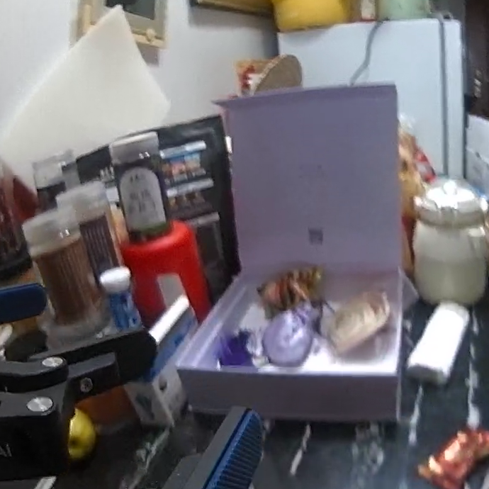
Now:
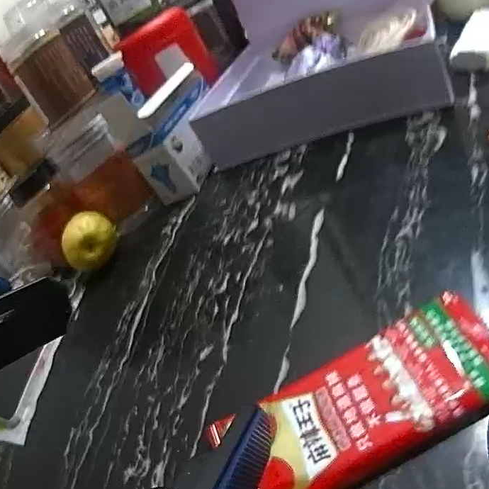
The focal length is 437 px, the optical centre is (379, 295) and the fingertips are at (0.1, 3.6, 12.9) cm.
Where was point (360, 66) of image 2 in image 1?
[327, 378]
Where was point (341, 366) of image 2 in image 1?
out of view
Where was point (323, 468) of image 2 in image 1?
out of view
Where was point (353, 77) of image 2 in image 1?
[321, 384]
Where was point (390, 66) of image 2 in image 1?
[353, 384]
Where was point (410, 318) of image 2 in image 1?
out of view
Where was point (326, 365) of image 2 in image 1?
out of view
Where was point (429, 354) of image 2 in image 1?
out of view
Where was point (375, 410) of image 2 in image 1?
out of view
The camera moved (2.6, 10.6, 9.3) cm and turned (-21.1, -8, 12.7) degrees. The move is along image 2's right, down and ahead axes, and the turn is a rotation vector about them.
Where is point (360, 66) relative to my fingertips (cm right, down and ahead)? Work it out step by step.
In image 1: (327, 378)
Lens distortion: too large to triangulate
Depth by eye ≈ 29.7 cm
Right of the camera ≈ -1.4 cm
Down from the camera ≈ -17.2 cm
From the fingertips = (right, down, depth) - fingertips = (-1.4, -17.2, 29.7) - (0.1, 3.6, 12.9) = (-1.5, -20.8, 16.8) cm
Is that point where the fingertips would close? no
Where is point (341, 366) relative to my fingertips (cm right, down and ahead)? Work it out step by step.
In image 1: out of view, so can't triangulate
Depth by eye ≈ 18.4 cm
Right of the camera = (x - centre x) * depth / focal length = (341 - 379) * 18.4 / 437 = -1.6 cm
Down from the camera = (y - centre y) * depth / focal length = (366 - 295) * 18.4 / 437 = 3.0 cm
From the fingertips = (right, down, depth) - fingertips = (-1.6, 3.0, 18.4) - (0.1, 3.6, 12.9) = (-1.7, -0.6, 5.5) cm
Is that point where the fingertips would close? no
